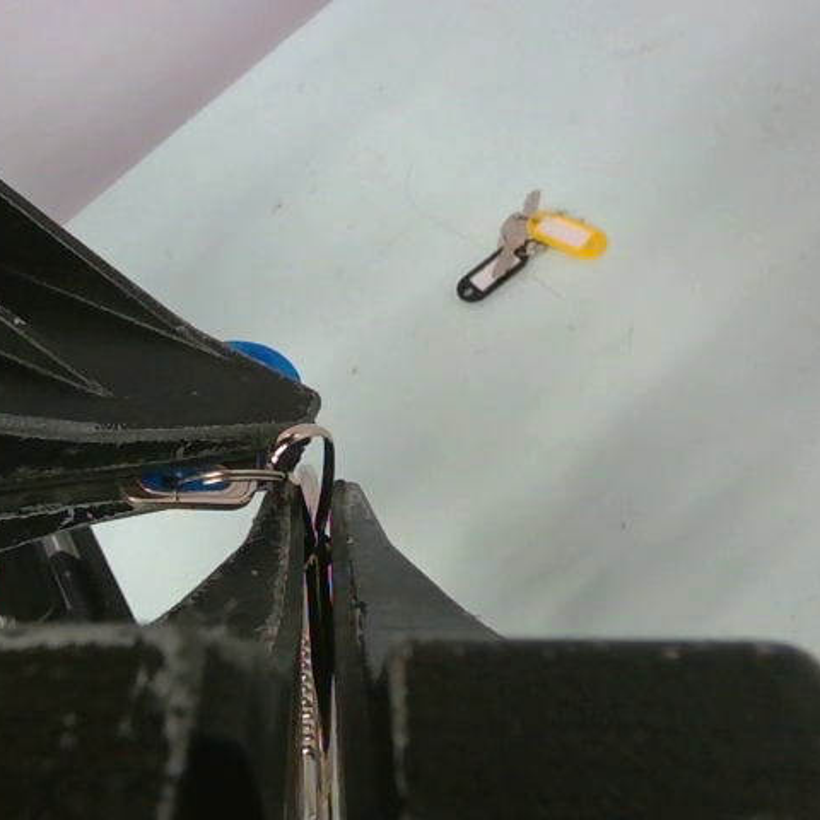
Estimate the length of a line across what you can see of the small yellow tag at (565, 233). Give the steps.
Real size ≈ 4.9 cm
Edges: (528, 220), (605, 248)
Size in pixels = √((605 - 528)² + (248 - 220)²) = 82 px
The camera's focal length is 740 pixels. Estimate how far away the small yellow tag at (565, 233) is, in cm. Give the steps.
Distance = focal length × real size / size in pixels = 740 × 4.9 / 82 = 44.2 cm
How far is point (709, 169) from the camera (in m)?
0.423
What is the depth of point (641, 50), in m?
0.487
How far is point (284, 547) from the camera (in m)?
0.104
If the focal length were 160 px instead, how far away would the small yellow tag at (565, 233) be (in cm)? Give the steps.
Distance = focal length × real size / size in pixels = 160 × 4.9 / 82 = 9.6 cm
